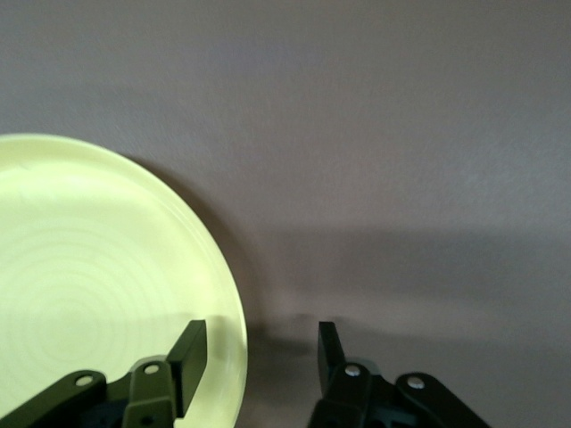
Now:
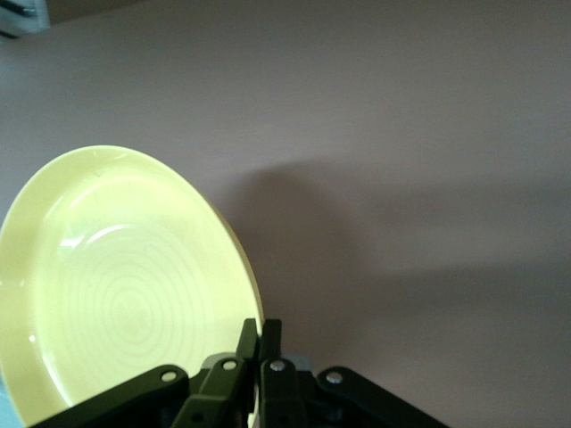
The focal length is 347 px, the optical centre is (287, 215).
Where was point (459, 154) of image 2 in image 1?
[144, 98]
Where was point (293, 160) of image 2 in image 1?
out of view
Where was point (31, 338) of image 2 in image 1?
out of view
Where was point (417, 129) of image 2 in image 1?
[91, 44]
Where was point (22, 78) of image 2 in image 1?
out of view
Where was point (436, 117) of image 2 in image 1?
[122, 32]
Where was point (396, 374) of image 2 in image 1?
out of view
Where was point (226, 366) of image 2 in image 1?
on the gripper
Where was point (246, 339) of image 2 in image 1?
on the gripper
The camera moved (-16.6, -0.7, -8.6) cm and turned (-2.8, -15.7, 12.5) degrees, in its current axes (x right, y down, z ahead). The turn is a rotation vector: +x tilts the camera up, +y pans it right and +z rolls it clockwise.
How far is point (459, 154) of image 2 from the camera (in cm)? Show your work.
Same point in image 1: (144, 98)
Lens distortion: small
With the camera's turn undone = (144, 98) rotated by (2.8, 15.7, -12.5) degrees = (223, 111)
Disparity in x = 223 - 459 = -236 px
Pixels from centre = 223 - 287 = -64 px
Depth = (focal length * move right - pixels from centre * move ahead) / disparity = (347 * (-16.6) - (-64) * (-8.6)) / (-236) = (-5760.2 - 550.4) / (-236) = -6310.6 / (-236) = 26.7 cm
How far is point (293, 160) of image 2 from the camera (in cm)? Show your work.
Same point in image 1: out of view, so can't triangulate
Estimated depth: about 29.9 cm
